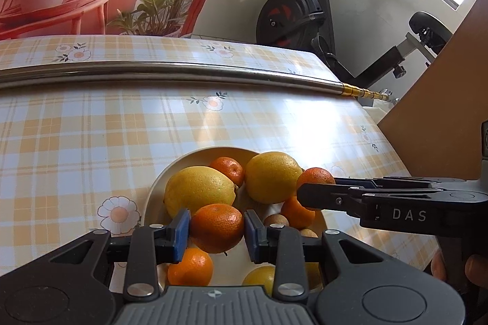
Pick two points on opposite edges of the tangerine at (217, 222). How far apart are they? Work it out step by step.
True span ≈ 2.7 cm
Edges: (217, 203), (217, 253)
Span in pixels = 253 − 203 = 50 px
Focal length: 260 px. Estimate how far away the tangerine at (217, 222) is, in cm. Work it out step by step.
Distance from the camera = focal length × true span / span in pixels = 260 × 2.7 / 50 = 14.0 cm
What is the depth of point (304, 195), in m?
0.187
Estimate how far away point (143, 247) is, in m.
0.084
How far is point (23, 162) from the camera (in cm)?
21.3
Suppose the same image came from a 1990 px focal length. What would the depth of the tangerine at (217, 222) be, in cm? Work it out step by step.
Distance from the camera = focal length × true span / span in pixels = 1990 × 2.7 / 50 = 107.5 cm
